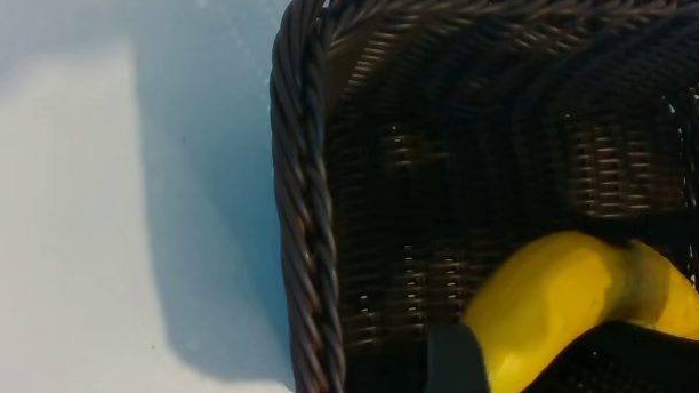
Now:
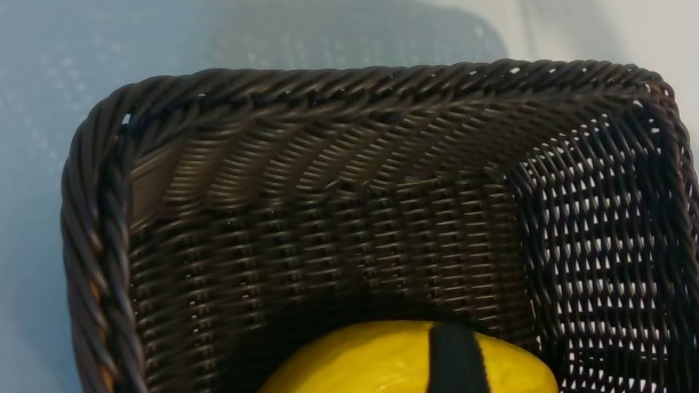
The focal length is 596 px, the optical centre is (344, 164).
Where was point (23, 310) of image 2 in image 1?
[218, 185]
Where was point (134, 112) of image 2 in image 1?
out of view
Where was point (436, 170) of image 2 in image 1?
[603, 94]
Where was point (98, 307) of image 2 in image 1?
[298, 164]
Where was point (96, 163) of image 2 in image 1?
[301, 38]
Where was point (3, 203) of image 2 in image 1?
[207, 91]
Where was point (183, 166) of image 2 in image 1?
[362, 61]
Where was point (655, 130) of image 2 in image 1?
out of view
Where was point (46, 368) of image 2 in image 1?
[234, 237]
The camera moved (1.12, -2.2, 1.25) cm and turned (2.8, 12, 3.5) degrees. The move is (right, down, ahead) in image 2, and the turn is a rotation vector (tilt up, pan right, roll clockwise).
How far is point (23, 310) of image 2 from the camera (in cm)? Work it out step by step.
Match in image 1: (218, 185)
Lens distortion: small
With the camera's turn undone = (218, 185) rotated by (-2.8, -12, -3.5) degrees = (81, 229)
Shift in y = 229 − 310 = -81 px
Pixels from centre = 229 − 164 = 65 px
Depth = (focal length × move down − pixels from centre × move ahead) ÷ shift = (596 × (-2.2) − 65 × 1.25) ÷ (-81) = (-1311.2 − 81.25) ÷ (-81) = -1392.45 ÷ (-81) = 17.2 cm
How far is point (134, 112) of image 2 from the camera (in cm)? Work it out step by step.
Match in image 1: out of view, so can't triangulate
Depth by eye ≈ 13.6 cm
